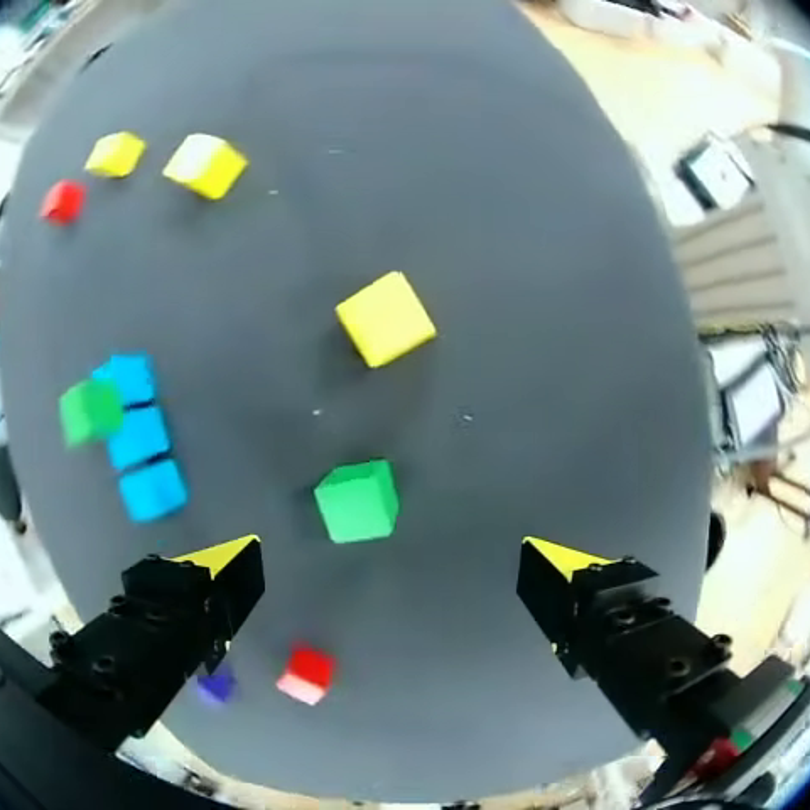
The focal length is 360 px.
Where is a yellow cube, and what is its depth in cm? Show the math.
Location: (385, 319)
Opposite edges: (365, 287), (405, 354)
Apparent size = √((405 - 365)² + (354 - 287)²) = 78 px
Physical size ≈ 3.2 cm
Distance = focal length · physical size / apparent size = 360 · 3.2 / 78 = 14.8 cm
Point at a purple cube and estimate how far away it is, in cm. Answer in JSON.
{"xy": [216, 684], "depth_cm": 21.7}
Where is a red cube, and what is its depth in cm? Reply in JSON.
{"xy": [307, 677], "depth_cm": 18.5}
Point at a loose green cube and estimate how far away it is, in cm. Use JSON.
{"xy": [358, 500], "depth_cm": 15.4}
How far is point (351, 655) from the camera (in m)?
0.205
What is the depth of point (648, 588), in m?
0.060
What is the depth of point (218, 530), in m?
0.204
